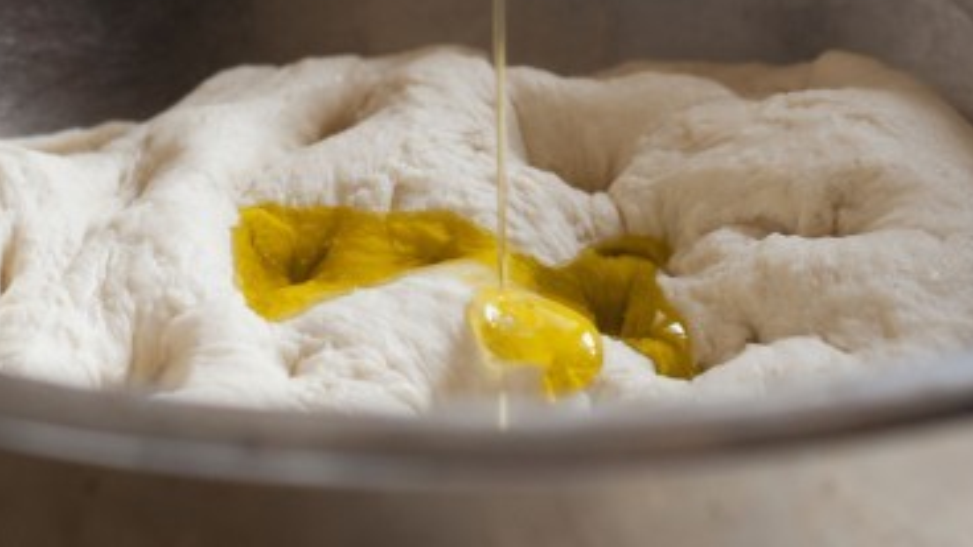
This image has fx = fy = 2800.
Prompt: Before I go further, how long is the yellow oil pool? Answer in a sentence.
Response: The length of the yellow oil pool is about 8.2 cm.

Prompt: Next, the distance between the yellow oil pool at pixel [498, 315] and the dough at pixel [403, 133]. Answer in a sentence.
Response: The dough at pixel [403, 133] lies at a distance from the yellow oil pool at pixel [498, 315] of about 6.0 cm.

